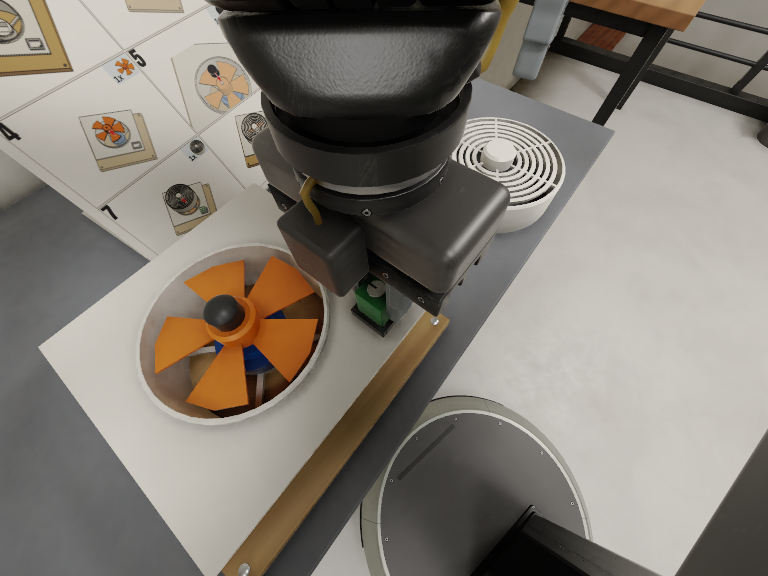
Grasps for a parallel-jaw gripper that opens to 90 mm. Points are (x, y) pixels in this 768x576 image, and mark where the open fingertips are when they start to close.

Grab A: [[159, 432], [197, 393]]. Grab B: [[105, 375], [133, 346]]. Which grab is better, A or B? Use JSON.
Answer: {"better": "A", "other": "misses"}

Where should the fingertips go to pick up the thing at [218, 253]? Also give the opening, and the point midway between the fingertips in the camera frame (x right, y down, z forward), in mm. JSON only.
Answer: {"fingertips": [[147, 417], [177, 385]], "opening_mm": 28, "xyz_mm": [-167, 86, 231]}

